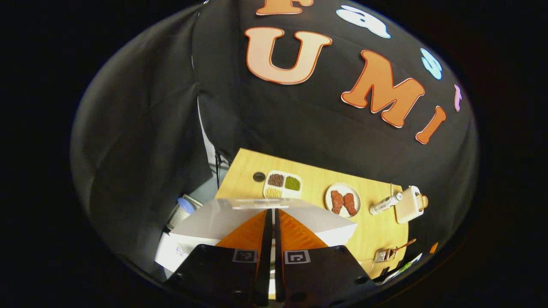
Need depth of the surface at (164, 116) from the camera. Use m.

approx. 0.448 m

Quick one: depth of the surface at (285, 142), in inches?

approx. 30.1 in

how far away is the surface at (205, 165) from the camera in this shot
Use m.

approx. 1.086 m

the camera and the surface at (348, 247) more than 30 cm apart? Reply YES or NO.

YES

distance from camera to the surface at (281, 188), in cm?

approx. 55.9 cm

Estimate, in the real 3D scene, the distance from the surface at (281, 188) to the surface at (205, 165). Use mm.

approx. 824 mm

